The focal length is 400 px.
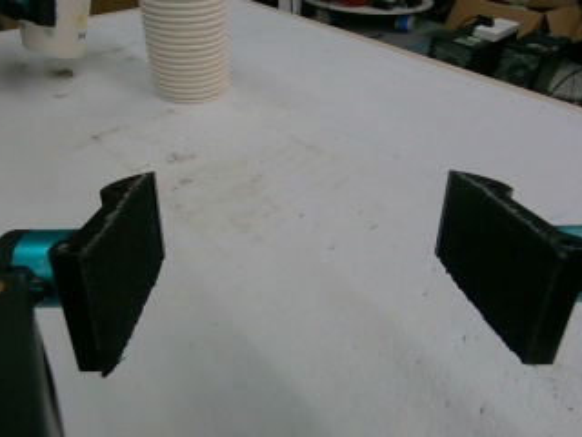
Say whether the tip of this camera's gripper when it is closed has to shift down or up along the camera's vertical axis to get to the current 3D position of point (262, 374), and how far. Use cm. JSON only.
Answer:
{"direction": "down", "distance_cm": 5.7}

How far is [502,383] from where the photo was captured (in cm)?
17.1

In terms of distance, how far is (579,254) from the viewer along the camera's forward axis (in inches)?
2.92

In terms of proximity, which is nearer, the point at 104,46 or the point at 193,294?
the point at 193,294

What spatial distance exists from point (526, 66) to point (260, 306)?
5.495 ft

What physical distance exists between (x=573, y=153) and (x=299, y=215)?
232 mm

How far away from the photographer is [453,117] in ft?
1.17

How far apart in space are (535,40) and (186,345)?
6.126 feet

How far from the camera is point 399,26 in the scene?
9.367ft

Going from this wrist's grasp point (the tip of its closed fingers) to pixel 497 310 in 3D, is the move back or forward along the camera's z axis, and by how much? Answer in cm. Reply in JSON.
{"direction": "back", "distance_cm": 2.1}

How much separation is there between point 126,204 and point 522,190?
0.27 m

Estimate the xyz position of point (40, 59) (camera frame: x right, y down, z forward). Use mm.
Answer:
(-274, -175, 414)

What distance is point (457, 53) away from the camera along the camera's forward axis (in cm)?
147.2

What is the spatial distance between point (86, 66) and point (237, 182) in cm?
26.5

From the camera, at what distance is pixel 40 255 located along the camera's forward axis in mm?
78

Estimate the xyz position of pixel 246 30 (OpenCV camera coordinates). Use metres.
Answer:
(-0.060, -0.250, 0.519)

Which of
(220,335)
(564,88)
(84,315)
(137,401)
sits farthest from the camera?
(564,88)

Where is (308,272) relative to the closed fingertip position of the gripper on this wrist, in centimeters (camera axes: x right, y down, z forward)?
(0.7, 2.0, 9.7)

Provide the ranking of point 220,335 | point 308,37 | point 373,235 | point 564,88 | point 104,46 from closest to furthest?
point 220,335
point 373,235
point 104,46
point 308,37
point 564,88

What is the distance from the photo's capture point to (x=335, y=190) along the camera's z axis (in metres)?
0.27

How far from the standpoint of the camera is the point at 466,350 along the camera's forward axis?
181 mm

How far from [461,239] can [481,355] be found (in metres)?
0.10

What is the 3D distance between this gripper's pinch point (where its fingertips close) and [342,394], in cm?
8.3

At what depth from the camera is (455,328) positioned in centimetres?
18.9

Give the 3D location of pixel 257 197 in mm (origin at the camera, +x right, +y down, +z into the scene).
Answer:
(-22, -13, 255)

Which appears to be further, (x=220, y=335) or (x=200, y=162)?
(x=200, y=162)
